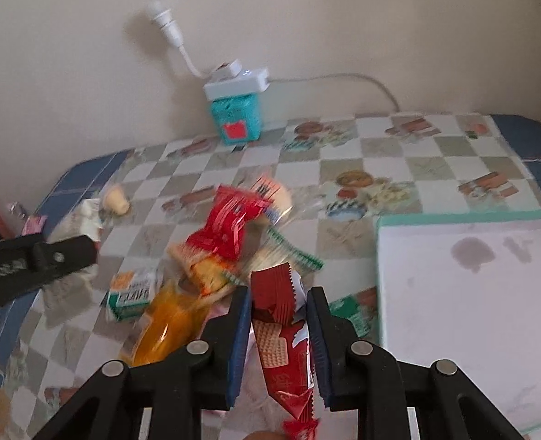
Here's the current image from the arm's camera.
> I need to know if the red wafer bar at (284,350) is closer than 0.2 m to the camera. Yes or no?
yes
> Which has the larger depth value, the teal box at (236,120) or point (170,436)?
the teal box at (236,120)
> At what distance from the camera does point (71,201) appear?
about 0.540 m
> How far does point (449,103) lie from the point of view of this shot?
about 0.453 m
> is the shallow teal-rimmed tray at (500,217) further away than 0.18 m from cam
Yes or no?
yes
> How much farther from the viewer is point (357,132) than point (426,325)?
about 0.249 m
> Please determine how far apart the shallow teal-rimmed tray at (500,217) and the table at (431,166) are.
about 0.142 m
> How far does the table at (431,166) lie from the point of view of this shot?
about 0.362 m
